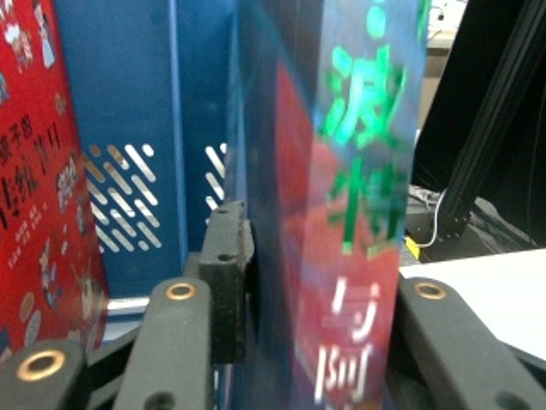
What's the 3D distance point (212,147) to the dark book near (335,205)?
approx. 19.1 cm
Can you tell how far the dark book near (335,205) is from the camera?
approx. 6.0 cm
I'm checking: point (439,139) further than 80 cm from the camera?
yes
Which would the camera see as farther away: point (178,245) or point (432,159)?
point (432,159)
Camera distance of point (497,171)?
approx. 138.0 cm
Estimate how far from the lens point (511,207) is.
approx. 136.9 cm
